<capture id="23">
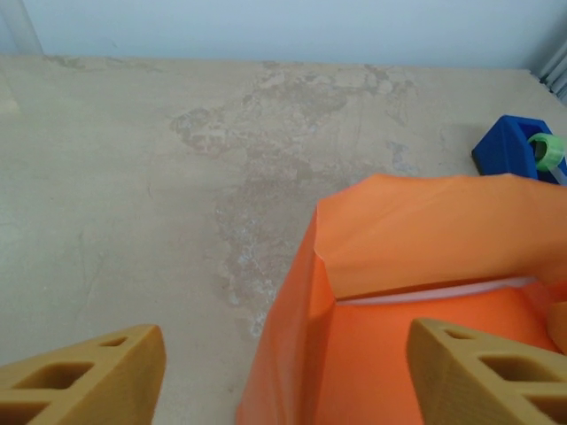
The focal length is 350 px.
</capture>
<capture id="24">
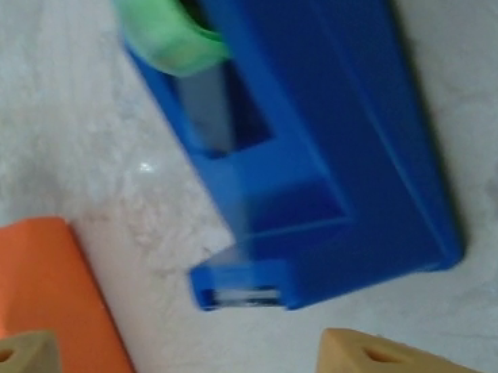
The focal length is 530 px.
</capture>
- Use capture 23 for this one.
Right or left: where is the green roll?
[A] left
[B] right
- B
